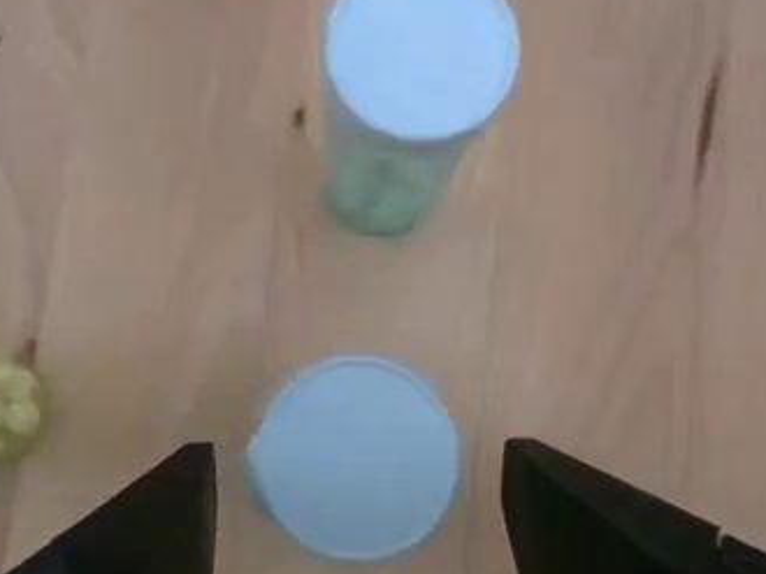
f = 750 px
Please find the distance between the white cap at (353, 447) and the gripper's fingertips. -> Around 2.0 centimetres.
